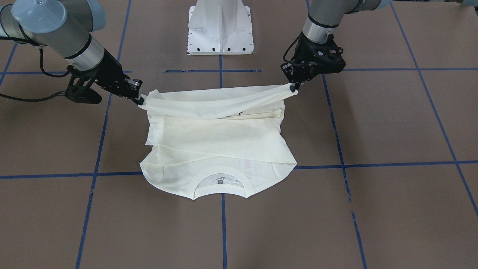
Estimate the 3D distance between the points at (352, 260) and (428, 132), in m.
0.55
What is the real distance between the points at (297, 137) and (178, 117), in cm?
40.6
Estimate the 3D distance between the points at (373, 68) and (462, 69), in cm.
37.7
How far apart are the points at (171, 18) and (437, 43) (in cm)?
115.5
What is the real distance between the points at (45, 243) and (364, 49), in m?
1.30
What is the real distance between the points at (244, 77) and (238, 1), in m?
0.27
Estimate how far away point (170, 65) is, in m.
1.00
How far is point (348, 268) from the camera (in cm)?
72.6
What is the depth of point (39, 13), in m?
0.43
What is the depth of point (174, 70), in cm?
99.2
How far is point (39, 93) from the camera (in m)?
0.92
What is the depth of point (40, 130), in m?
0.86
